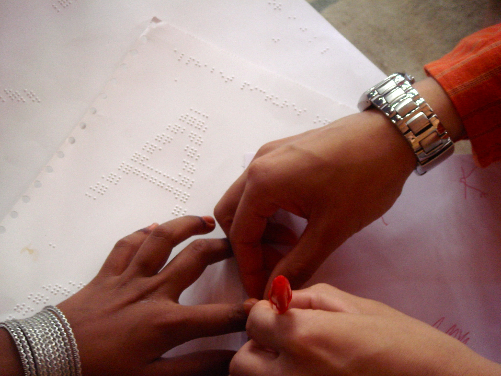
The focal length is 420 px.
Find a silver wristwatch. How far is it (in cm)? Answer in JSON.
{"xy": [411, 119], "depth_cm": 30.5}
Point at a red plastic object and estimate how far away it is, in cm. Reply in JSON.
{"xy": [280, 294], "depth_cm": 23.0}
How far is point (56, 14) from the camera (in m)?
0.42
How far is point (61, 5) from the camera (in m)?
0.43
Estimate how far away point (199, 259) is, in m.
0.33
